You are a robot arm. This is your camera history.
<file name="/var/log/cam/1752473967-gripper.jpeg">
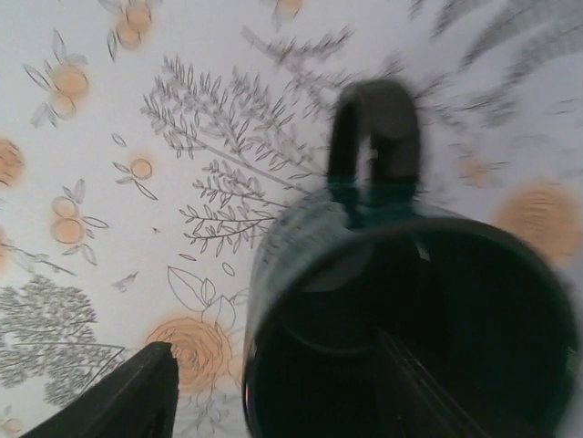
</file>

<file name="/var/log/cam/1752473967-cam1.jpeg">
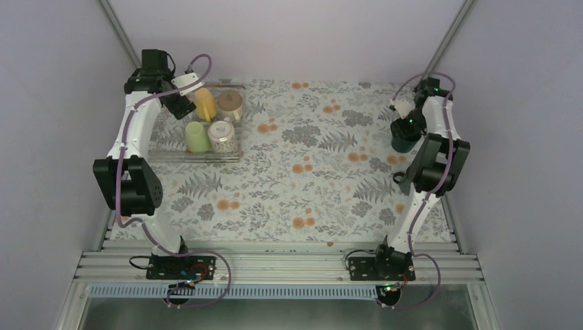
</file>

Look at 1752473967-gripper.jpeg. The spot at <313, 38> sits 6.2 in from the camera.
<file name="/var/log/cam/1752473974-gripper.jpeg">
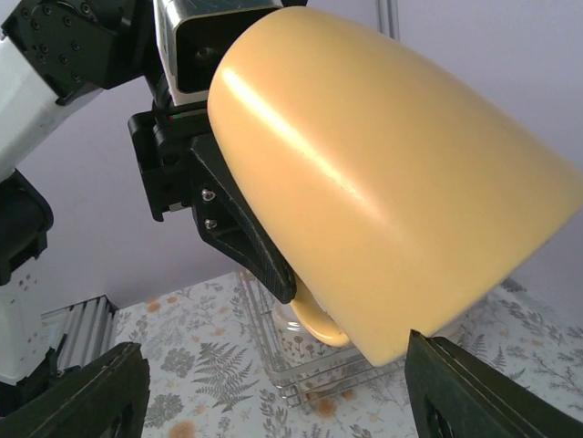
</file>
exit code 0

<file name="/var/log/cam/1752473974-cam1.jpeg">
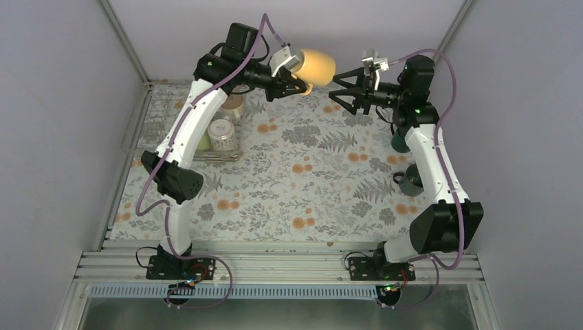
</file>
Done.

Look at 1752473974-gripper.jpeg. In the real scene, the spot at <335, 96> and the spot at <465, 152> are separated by 1.3 in, point to point.
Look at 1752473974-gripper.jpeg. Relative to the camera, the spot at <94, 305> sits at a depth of 33.0 in.
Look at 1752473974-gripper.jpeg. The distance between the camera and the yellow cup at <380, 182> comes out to 3.6 in.
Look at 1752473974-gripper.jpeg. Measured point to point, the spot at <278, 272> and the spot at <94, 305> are 32.3 in apart.
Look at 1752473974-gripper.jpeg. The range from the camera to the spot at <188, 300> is 31.4 in.
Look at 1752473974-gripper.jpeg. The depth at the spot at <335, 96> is 4.0 in.
